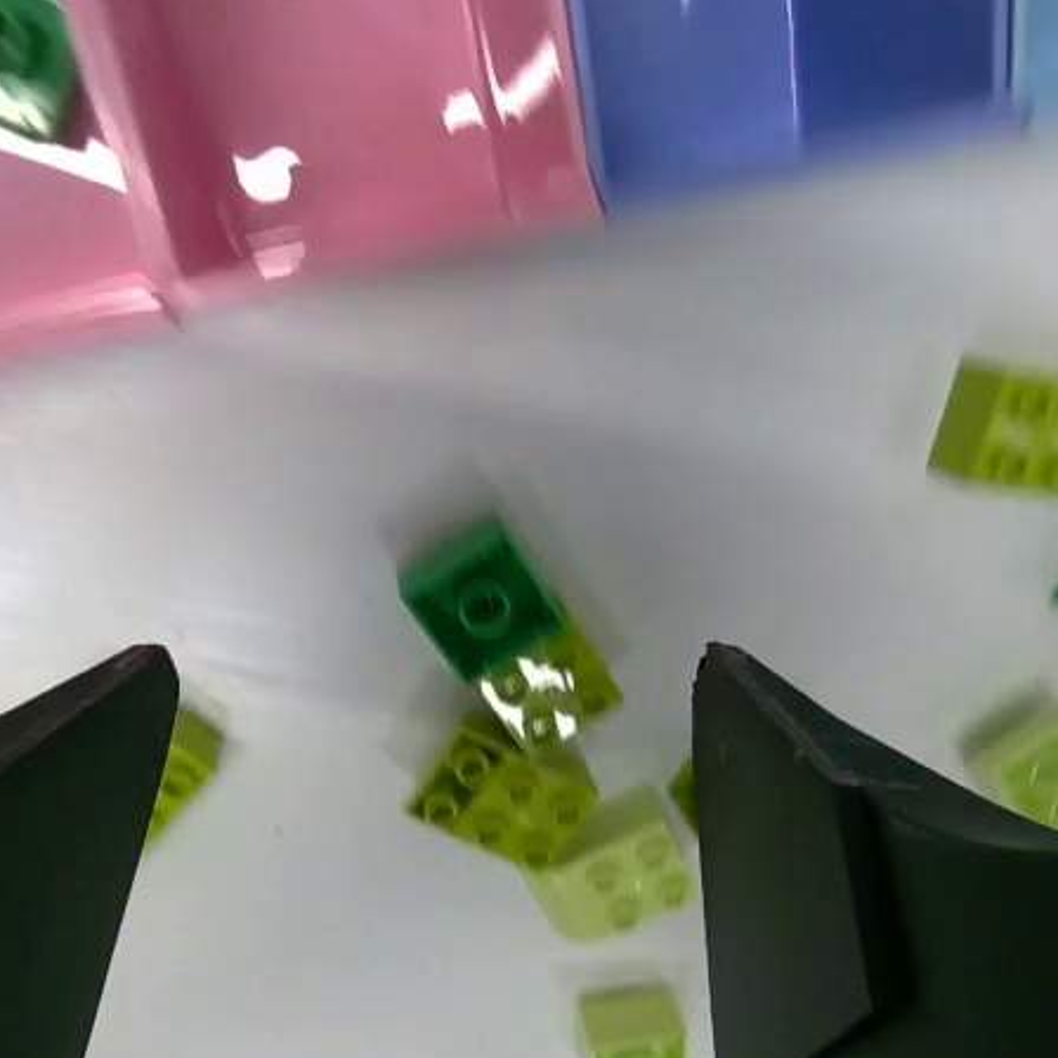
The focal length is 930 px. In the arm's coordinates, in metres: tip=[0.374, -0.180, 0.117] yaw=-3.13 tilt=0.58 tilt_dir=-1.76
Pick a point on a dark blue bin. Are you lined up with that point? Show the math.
Dark blue bin: at (709, 88)
Where the gripper would land: (362, 510)
Offset right in the picture: about 0.082 m
Offset up in the picture: about 0.103 m
Picture right, in the arm's axes = (cos(yaw), sin(yaw)) = (cos(-3.13), sin(-3.13)) = (-1.000, -0.012)
Picture up, in the arm's axes = (-sin(yaw), cos(yaw)) = (0.012, -1.000)
Move = offset right * picture right + offset up * picture up = 0.082 * (-1.000, -0.012) + 0.103 * (0.012, -1.000) = (-0.081, -0.104) m
Target = tip + move = (0.374, -0.180) + (-0.081, -0.104) = (0.293, -0.284) m
Length of the move = sqrt((-0.081)^2 + (-0.104)^2) = 0.132 m
Lined up (within 0.02 m)? 0.132 >= 0.02, so no
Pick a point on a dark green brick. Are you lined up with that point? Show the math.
Dark green brick: at (485, 608)
Where the gripper would land: (362, 510)
Offset right in the picture: about 0.030 m
Offset up in the picture: about -0.021 m
Picture right, in the arm's axes = (cos(yaw), sin(yaw)) = (cos(-3.13), sin(-3.13)) = (-1.000, -0.012)
Picture up, in the arm's axes = (-sin(yaw), cos(yaw)) = (0.012, -1.000)
Move = offset right * picture right + offset up * picture up = 0.030 * (-1.000, -0.012) + (-0.021) * (0.012, -1.000) = (-0.030, 0.021) m
Target = tip + move = (0.374, -0.180) + (-0.030, 0.021) = (0.344, -0.159) m
Length of the move = sqrt((-0.030)^2 + 0.021^2) = 0.037 m
Lined up (within 0.02 m)? 0.037 >= 0.02, so no
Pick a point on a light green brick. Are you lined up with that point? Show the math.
Light green brick: at (631, 1026)
Where the gripper would land: (362, 510)
Offset right in the picture: about 0.083 m
Offset up in the picture: about -0.171 m
Picture right, in the arm's axes = (cos(yaw), sin(yaw)) = (cos(-3.13), sin(-3.13)) = (-1.000, -0.012)
Picture up, in the arm's axes = (-sin(yaw), cos(yaw)) = (0.012, -1.000)
Move = offset right * picture right + offset up * picture up = 0.083 * (-1.000, -0.012) + (-0.171) * (0.012, -1.000) = (-0.085, 0.170) m
Target = tip + move = (0.374, -0.180) + (-0.085, 0.170) = (0.289, -0.010) m
Length of the move = sqrt((-0.085)^2 + 0.170^2) = 0.190 m
Lined up (within 0.02 m)? 0.190 >= 0.02, so no
